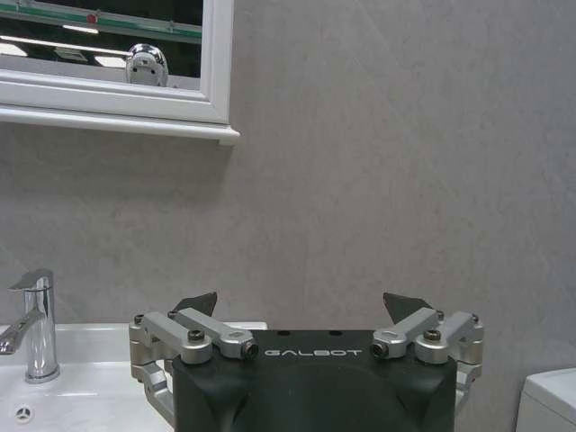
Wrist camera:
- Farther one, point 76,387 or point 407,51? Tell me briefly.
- Point 407,51 is the more distant one.
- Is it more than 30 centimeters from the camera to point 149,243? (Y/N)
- Y
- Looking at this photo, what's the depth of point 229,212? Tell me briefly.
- Maybe 68.8 centimeters.
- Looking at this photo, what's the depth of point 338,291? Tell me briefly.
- Looks like 75.7 centimeters.
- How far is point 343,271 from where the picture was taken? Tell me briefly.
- Estimated at 75.3 centimeters.
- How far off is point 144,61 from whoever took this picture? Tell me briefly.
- It's 58.0 centimeters away.
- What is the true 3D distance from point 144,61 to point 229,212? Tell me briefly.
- Looks like 30.2 centimeters.
